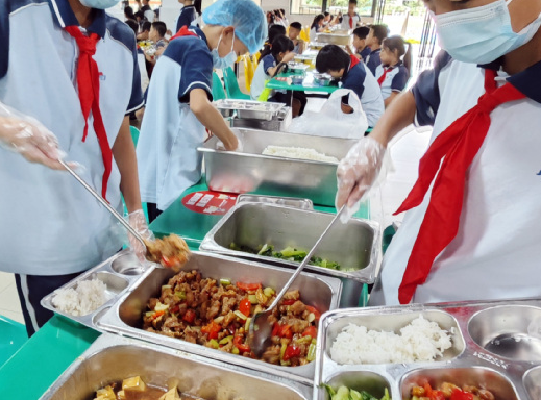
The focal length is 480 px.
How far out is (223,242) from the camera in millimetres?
1999

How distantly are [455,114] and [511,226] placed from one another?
390 millimetres

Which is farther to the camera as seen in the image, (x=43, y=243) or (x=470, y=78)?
(x=43, y=243)

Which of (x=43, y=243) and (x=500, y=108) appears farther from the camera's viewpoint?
(x=43, y=243)

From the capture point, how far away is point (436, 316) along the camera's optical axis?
1.23 meters

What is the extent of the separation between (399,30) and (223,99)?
1295 cm

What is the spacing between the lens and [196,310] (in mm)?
1508

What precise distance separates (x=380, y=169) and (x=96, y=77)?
43.8 inches

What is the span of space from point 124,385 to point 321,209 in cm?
146

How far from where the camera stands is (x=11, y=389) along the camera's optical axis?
112 cm

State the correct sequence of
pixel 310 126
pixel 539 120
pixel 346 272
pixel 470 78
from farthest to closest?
1. pixel 310 126
2. pixel 346 272
3. pixel 470 78
4. pixel 539 120

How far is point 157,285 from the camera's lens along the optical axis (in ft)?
5.24

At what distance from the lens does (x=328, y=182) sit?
2.50 m

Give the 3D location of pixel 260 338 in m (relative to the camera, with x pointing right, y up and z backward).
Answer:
(-0.04, -0.43, -1.43)

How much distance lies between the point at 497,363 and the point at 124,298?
3.31 ft

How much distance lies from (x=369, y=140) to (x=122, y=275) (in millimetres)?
1009

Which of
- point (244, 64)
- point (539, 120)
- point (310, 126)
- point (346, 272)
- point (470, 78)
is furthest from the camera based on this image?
point (244, 64)

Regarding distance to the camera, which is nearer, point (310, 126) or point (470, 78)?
point (470, 78)

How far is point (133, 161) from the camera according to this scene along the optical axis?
2.07 meters

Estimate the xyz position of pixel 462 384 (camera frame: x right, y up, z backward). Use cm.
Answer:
(43, -43, -109)

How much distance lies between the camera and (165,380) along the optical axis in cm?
123

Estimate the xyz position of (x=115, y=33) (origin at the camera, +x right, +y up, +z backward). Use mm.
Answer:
(-594, 617, -1853)

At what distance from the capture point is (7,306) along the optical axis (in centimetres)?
312
